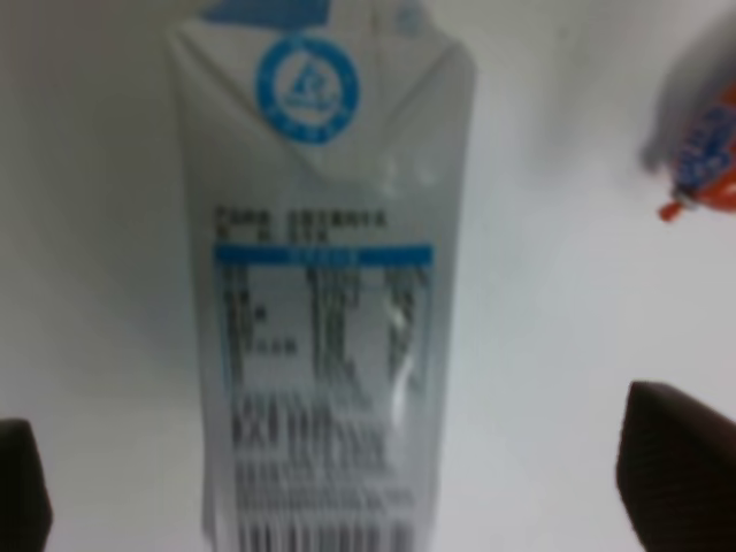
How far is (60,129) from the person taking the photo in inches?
6.00

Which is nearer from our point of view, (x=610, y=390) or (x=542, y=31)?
(x=542, y=31)

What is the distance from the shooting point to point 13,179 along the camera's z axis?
0.155 meters

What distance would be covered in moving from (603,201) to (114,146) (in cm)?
11.1

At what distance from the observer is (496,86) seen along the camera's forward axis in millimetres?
152

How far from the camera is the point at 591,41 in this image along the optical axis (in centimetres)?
15.0

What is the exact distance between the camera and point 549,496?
0.204 meters

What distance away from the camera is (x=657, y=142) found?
0.529 feet

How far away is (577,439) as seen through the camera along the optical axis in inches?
7.75

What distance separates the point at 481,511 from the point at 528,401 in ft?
0.124

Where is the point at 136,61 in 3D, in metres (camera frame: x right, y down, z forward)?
(-0.050, -0.048, 0.149)

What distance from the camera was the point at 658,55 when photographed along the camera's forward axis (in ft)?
0.499

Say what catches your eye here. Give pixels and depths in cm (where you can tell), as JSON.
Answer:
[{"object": "red tube", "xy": [702, 151], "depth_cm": 14.9}, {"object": "carton", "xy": [328, 289]}]

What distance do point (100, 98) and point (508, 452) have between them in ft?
0.445

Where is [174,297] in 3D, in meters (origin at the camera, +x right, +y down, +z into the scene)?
(-0.048, 0.002, 0.169)

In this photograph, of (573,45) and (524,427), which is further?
(524,427)

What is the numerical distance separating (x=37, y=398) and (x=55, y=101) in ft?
0.239
